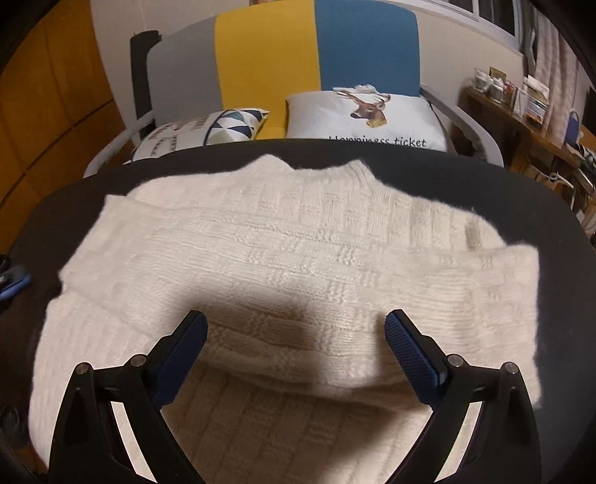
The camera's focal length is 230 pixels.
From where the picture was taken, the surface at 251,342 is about 126 millimetres away.
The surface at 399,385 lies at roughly 103 millimetres from the camera.
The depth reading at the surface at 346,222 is 182 millimetres.
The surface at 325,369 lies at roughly 114 millimetres from the camera.
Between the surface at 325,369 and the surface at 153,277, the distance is 142 millimetres.
